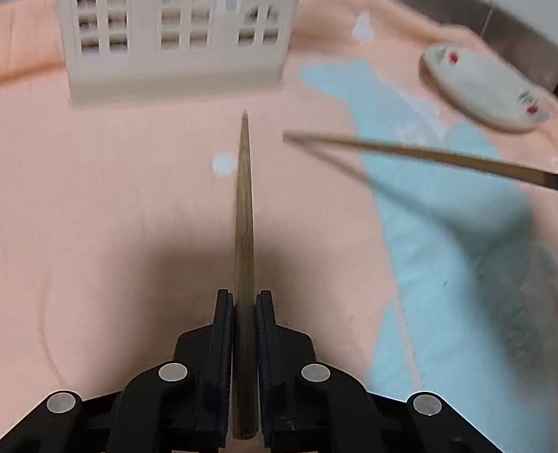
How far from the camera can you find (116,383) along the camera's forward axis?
134mm

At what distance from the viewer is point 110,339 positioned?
0.15 metres

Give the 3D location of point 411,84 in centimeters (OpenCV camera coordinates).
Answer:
(15.9, -16.4, 38.4)

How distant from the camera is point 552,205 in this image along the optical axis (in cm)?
28.5

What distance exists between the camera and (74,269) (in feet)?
0.54

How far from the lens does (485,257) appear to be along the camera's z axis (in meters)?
0.23

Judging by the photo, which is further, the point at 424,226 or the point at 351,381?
the point at 424,226

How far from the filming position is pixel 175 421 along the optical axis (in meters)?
0.07

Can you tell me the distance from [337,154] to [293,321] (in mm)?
141

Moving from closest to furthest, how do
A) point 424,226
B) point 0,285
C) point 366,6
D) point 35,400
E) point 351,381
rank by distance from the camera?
point 351,381 < point 35,400 < point 0,285 < point 424,226 < point 366,6

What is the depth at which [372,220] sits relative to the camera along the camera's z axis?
0.23 m

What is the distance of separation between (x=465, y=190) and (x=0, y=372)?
13.06 inches

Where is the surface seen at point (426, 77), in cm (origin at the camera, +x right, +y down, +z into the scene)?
(18.7, -18.1, 39.7)

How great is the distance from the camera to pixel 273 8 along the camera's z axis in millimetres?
247

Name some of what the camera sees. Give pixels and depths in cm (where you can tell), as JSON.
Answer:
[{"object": "cream utensil holder", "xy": [177, 24], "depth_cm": 22.7}, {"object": "brown chopstick", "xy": [244, 207]}]

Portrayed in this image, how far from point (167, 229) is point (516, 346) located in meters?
0.23

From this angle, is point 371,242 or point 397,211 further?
point 397,211

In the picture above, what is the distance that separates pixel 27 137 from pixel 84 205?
0.09 m
